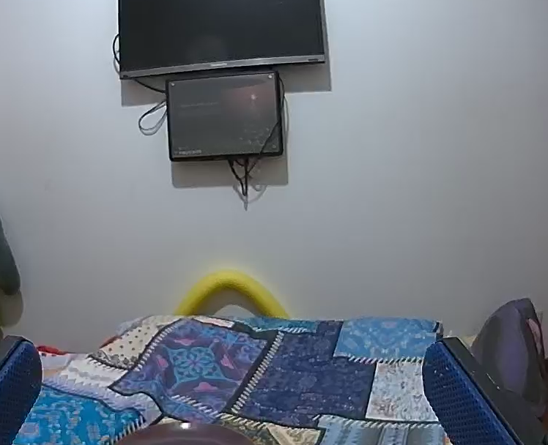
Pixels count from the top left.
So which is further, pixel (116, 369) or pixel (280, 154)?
pixel (280, 154)
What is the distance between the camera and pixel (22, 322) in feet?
5.6
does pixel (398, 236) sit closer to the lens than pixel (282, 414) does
no
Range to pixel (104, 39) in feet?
5.1
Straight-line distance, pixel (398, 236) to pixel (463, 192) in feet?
1.0
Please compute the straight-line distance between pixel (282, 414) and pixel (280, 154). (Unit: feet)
3.3
